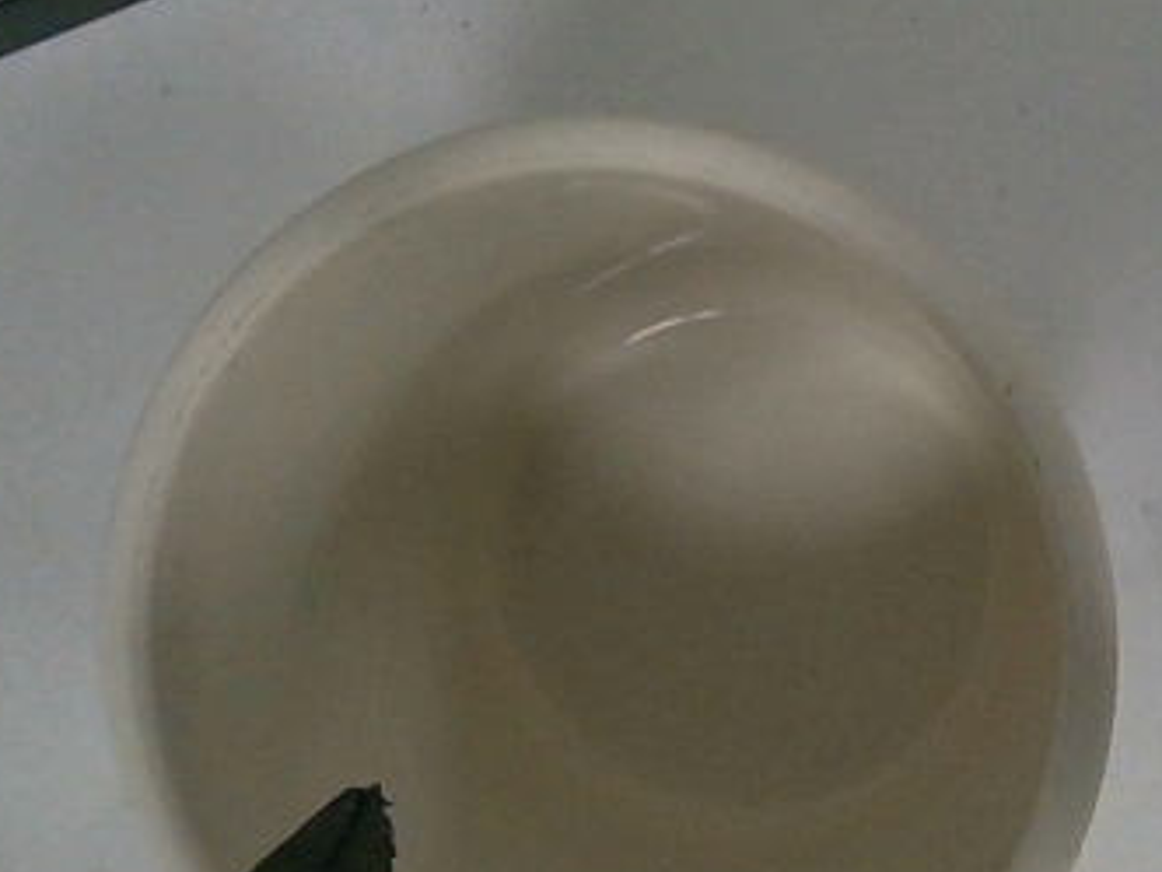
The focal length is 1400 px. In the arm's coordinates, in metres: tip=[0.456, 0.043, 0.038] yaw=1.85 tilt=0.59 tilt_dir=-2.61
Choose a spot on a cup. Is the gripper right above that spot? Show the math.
Cup: pixel (596, 492)
Going straight down, the gripper lands at: (959, 669)
Offset right in the picture ≈ -0.055 m
Offset up in the picture ≈ 0.026 m
Picture right, in the arm's axes = (cos(yaw), sin(yaw)) = (cos(1.85), sin(1.85)) = (-0.276, 0.961)
Picture up, in the arm's axes = (-sin(yaw), cos(yaw)) = (-0.961, -0.276)
Move = offset right * picture right + offset up * picture up = -0.055 * (-0.276, 0.961) + 0.026 * (-0.961, -0.276) = (-0.010, -0.060) m
Goal = tip + move = (0.456, 0.043) + (-0.010, -0.060) = (0.446, -0.017) m
Length of the move = sqrt((-0.010)^2 + (-0.060)^2) = 0.061 m
Lined up (within 0.02 m)? 0.061 >= 0.02, so no
